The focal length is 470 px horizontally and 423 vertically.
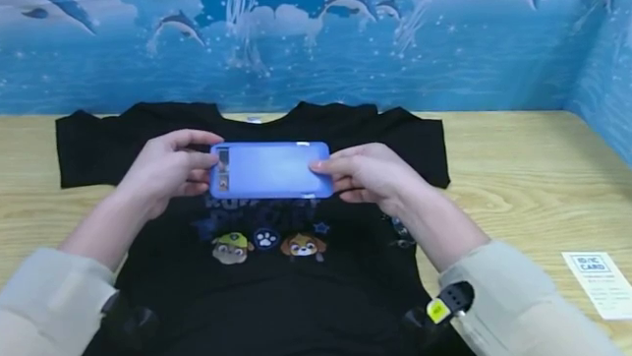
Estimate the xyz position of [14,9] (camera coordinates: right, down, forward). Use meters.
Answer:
(-0.371, -0.229, 0.519)

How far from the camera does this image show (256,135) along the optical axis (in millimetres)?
628

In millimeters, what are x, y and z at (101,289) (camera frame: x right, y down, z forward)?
(-158, 91, 336)

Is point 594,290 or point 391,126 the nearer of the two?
point 594,290

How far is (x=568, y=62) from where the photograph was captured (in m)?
0.731

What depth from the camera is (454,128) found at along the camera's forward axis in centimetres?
73.0

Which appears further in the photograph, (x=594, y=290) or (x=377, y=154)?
(x=594, y=290)

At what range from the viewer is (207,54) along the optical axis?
62.0 cm

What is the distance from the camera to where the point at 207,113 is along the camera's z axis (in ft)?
2.234

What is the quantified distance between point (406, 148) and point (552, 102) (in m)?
0.295

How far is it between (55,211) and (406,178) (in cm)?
40.8

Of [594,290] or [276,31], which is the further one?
[276,31]

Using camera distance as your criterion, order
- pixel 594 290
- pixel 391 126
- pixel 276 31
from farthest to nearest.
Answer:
pixel 391 126, pixel 276 31, pixel 594 290

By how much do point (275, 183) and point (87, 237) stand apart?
0.184 m

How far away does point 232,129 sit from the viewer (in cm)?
64.1

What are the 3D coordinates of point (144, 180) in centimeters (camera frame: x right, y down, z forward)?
(-14.8, 0.3, 39.0)

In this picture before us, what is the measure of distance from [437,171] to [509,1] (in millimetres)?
269

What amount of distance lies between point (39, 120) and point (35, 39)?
0.141 m

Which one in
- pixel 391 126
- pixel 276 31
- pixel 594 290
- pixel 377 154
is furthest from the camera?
pixel 391 126

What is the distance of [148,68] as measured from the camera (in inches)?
24.72

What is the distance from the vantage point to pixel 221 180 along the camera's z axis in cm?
46.3

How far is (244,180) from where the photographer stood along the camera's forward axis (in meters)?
0.464

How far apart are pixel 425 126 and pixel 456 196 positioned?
0.145 meters
